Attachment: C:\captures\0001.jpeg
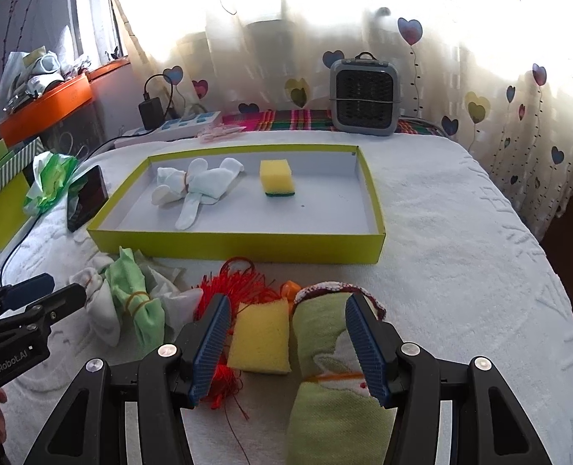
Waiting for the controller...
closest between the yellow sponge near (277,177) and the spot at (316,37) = yellow sponge near (277,177)
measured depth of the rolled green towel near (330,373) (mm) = 109
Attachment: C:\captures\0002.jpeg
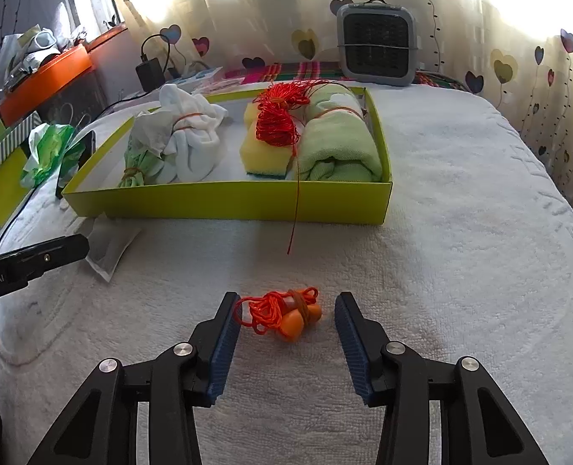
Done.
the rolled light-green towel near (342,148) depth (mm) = 136
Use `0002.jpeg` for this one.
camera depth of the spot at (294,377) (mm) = 105
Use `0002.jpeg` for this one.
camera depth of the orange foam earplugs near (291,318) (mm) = 108
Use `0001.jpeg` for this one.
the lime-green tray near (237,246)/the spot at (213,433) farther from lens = lime-green tray near (237,246)
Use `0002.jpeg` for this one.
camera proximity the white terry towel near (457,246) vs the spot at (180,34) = white terry towel near (457,246)
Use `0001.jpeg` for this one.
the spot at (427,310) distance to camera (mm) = 165
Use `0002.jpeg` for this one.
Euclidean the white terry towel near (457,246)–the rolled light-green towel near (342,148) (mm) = 92
